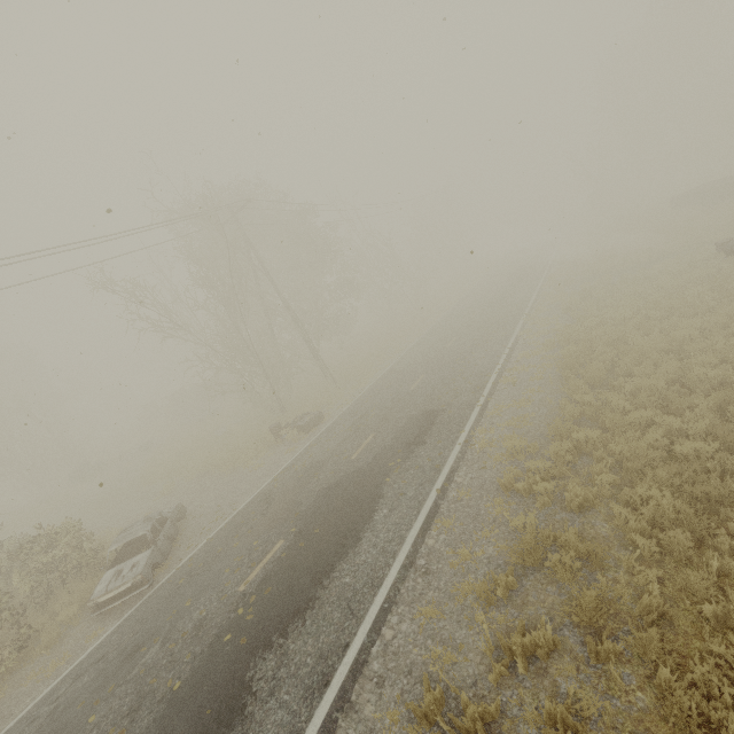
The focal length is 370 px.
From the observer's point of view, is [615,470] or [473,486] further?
[473,486]

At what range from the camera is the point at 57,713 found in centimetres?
741

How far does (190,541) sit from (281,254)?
842 inches

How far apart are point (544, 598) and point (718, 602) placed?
7.06 ft

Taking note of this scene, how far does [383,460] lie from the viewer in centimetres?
1132

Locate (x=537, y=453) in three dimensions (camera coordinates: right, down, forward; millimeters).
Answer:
(4177, 2123, 9000)

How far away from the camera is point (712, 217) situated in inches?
856

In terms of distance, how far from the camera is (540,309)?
65.0 feet

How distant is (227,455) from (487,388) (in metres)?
13.2

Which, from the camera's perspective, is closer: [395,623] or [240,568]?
[395,623]

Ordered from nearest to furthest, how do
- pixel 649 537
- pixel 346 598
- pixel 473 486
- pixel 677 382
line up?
pixel 649 537 → pixel 346 598 → pixel 473 486 → pixel 677 382

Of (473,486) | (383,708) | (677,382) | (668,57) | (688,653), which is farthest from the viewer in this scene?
(668,57)

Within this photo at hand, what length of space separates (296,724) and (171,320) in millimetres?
18212

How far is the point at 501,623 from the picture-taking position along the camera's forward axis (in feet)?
18.4

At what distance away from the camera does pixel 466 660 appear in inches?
210

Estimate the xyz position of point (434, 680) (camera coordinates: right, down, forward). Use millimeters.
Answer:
(969, 4531, 5301)

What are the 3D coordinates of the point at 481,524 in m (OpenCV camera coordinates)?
(2.38, 3.29, 7.65)

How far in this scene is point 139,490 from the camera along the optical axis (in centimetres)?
2112

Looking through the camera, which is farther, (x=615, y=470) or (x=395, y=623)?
(x=615, y=470)

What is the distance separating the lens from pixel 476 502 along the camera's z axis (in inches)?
327

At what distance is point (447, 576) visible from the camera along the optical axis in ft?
22.4

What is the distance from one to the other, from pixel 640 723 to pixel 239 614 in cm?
693
